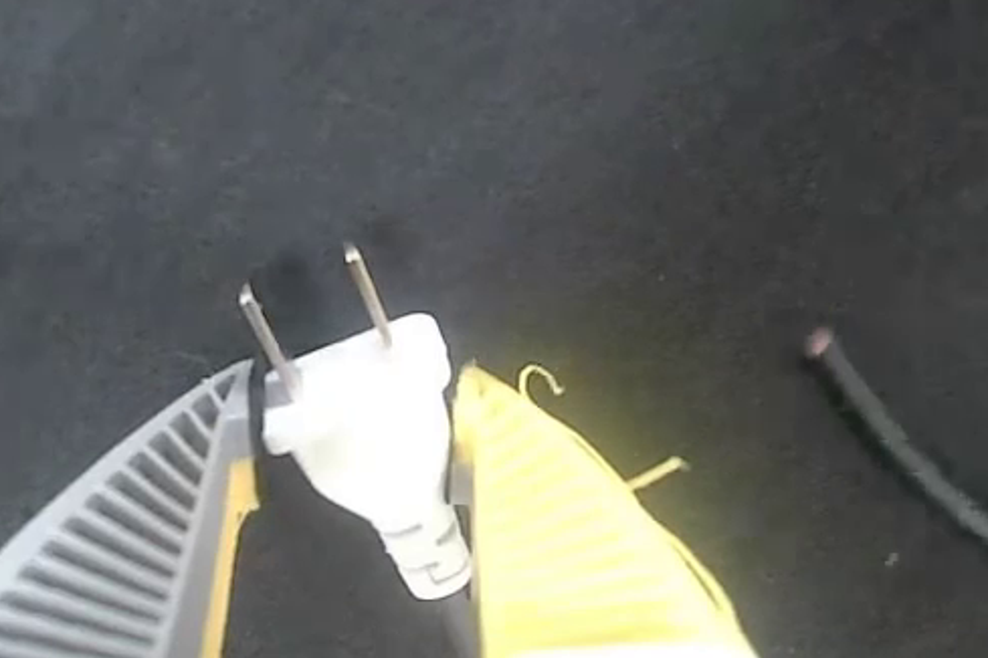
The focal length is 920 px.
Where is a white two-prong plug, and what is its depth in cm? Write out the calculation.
Location: (356, 408)
Edges: (266, 443), (447, 413)
Span in pixels = sqrt((447 - 266)**2 + (443 - 413)**2) = 183 px
True span ~ 2.4 cm
Depth = focal length * true span / span in pixels = 920 * 2.4 / 183 = 12.1 cm
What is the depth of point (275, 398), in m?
0.119
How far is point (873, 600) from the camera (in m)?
0.148
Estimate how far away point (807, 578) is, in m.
0.147
